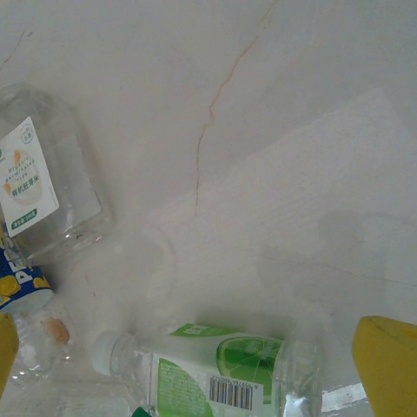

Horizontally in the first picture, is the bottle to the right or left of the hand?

Left.

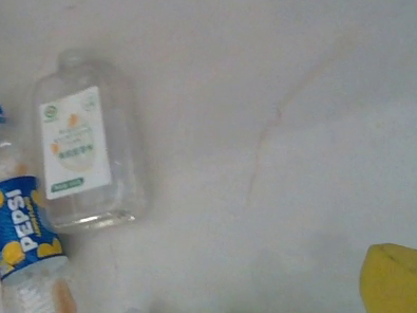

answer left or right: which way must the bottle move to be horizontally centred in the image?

Right.

